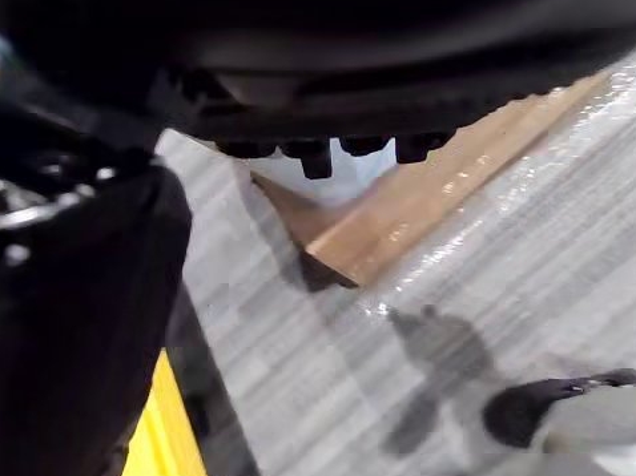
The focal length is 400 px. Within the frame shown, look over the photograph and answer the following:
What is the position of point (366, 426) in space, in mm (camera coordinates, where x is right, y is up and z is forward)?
(71, -277, 604)

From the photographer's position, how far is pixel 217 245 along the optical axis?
82.7 cm

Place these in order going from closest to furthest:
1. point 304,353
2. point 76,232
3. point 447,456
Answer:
point 76,232 < point 447,456 < point 304,353

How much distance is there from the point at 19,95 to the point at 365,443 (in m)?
0.640

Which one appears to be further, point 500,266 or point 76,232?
point 500,266

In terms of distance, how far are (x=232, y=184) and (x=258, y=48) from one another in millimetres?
836

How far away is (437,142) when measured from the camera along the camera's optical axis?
9.7 cm

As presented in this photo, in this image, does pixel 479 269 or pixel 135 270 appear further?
pixel 479 269

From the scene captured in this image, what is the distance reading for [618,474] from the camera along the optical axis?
230 millimetres

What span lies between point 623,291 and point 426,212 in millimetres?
268

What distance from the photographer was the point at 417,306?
2.054 ft

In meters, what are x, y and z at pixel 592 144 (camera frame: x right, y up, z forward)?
(0.394, 0.135, 0.590)

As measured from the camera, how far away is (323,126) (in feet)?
0.225

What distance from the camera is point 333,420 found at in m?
0.625

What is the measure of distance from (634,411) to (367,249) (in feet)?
1.270

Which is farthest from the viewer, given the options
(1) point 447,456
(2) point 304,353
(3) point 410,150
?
(2) point 304,353

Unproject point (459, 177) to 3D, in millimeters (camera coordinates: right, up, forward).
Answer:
(218, 92, 626)

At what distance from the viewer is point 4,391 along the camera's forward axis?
4.5cm

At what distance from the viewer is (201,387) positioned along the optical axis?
73.9cm

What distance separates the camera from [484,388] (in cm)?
55.8

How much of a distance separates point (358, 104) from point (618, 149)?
666 mm

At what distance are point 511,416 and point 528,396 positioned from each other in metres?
0.034

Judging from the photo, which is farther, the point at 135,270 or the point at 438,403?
the point at 438,403
